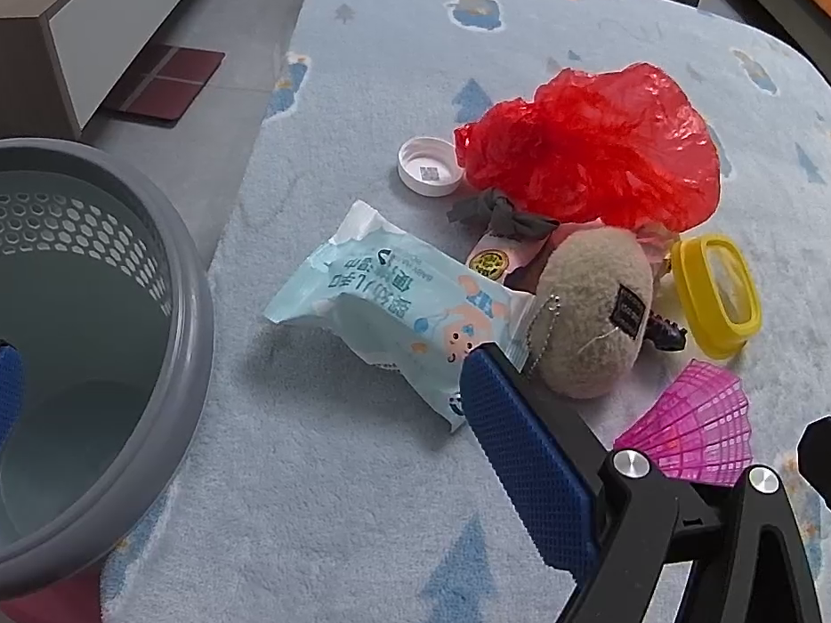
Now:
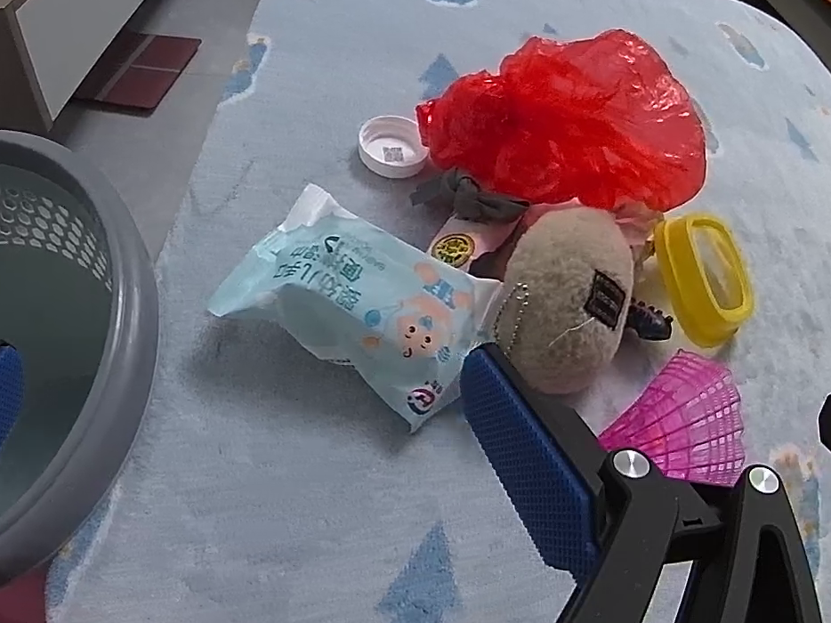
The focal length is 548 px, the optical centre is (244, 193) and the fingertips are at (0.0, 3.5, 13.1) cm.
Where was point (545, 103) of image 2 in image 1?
[576, 130]
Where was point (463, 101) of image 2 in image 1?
[500, 127]
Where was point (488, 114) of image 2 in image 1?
[523, 139]
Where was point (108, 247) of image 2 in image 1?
[164, 256]
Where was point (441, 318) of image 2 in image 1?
[482, 326]
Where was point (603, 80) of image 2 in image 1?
[629, 110]
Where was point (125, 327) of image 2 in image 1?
[186, 332]
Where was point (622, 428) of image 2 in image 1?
[640, 431]
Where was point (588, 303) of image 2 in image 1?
[613, 313]
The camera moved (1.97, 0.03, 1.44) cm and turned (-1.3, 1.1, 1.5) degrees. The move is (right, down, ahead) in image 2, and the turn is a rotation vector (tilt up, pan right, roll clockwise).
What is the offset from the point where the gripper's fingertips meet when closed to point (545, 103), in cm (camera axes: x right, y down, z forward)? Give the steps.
In image 1: (576, 130)
Lens distortion: too large to triangulate
Depth: about 21.1 cm
Right of the camera: about 13.1 cm
Down from the camera: about -3.9 cm
From the fingertips = (right, down, depth) - fingertips = (13.1, -3.9, 21.1) - (0.0, 3.5, 13.1) = (13.1, -7.4, 8.0) cm
Between the fingers? no
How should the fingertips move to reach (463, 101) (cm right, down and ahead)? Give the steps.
In image 1: (500, 127)
Lens distortion: too large to triangulate
Depth: about 23.5 cm
Right of the camera: about 10.1 cm
Down from the camera: about -4.2 cm
From the fingertips = (right, down, depth) - fingertips = (10.1, -4.2, 23.5) - (0.0, 3.5, 13.1) = (10.1, -7.7, 10.4) cm
Between the fingers? no
